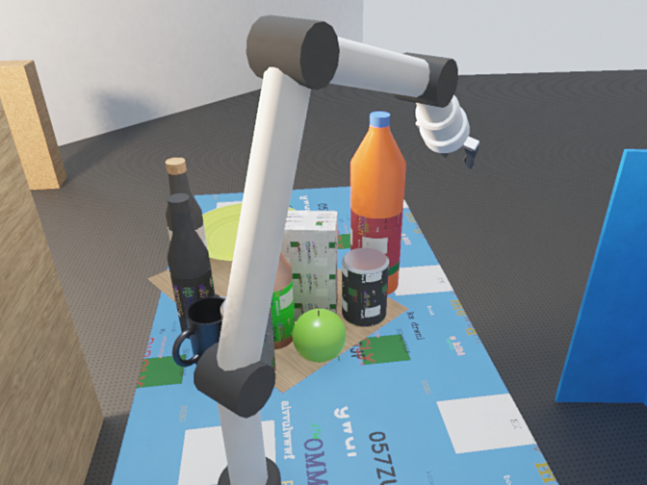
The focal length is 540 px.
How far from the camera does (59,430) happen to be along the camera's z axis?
4.364ft

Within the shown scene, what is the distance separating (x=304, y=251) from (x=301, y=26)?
433mm

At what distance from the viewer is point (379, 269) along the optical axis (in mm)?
815

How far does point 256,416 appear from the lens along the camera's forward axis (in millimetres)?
533

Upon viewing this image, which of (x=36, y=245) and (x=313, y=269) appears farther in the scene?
(x=36, y=245)

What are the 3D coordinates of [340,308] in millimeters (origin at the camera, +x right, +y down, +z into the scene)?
(29, 112, 911)

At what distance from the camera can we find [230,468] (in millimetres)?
564

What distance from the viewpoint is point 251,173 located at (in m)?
0.46

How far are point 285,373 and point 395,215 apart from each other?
0.989 ft

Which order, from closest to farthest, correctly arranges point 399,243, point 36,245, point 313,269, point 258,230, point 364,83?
point 258,230 < point 364,83 < point 313,269 < point 399,243 < point 36,245

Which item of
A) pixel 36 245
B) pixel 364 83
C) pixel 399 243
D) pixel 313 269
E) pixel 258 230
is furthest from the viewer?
pixel 36 245

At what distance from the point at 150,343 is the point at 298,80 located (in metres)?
0.56

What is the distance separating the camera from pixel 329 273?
2.722 ft

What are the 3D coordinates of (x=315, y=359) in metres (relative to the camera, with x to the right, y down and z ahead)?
(-0.011, 0.167, 0.771)

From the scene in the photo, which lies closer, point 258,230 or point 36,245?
point 258,230

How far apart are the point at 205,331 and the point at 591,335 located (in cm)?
120.3

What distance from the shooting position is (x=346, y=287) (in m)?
0.84

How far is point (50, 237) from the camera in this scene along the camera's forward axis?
261.3cm

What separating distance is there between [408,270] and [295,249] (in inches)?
11.17

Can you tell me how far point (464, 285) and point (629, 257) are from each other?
869 millimetres

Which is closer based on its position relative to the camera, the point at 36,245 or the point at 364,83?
the point at 364,83

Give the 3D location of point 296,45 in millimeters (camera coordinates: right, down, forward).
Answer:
(-21, -151, 415)

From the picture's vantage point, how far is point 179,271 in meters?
0.79
